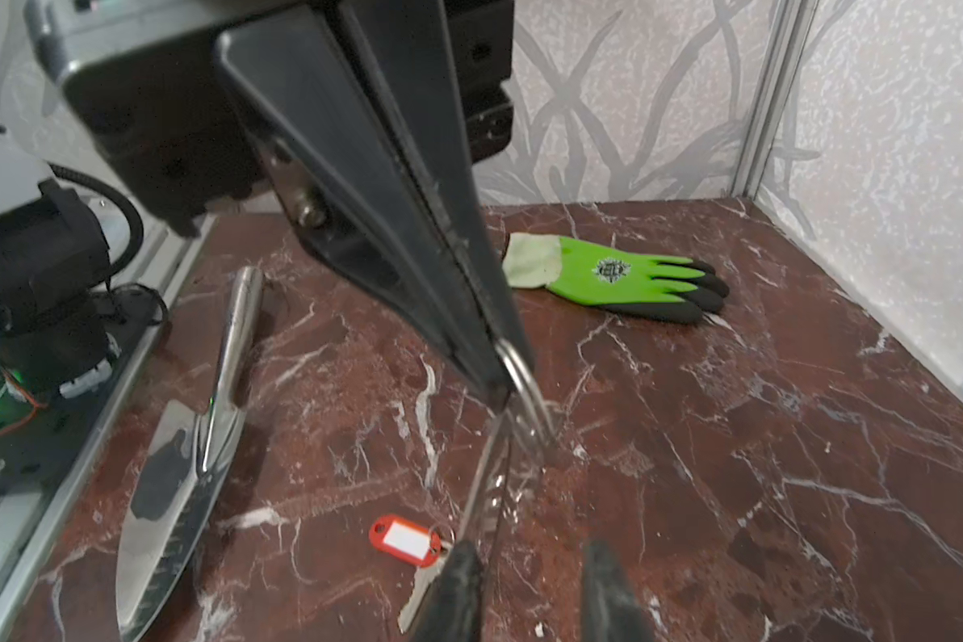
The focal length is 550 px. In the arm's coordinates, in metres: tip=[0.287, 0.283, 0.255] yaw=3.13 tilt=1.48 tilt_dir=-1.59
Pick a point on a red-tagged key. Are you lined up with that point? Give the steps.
Red-tagged key: at (412, 543)
Going straight down, the gripper lands: below the image
Gap right in the image ≈ -0.048 m
Gap up in the image ≈ 0.151 m
Image right, in the arm's axes = (cos(yaw), sin(yaw)) = (cos(3.13), sin(3.13)) = (-1.000, 0.012)
Image up, in the arm's axes = (-sin(yaw), cos(yaw)) = (-0.012, -1.000)
Move = gap right × image right + gap up × image up = -0.048 × (-1.000, 0.012) + 0.151 × (-0.012, -1.000) = (0.046, -0.152) m
Target = tip + move = (0.287, 0.283) + (0.046, -0.152) = (0.333, 0.131) m
Distance to move = √(0.046² + (-0.152)²) = 0.159 m
Lined up (within 0.02 m)? 0.159 ≥ 0.02, so no
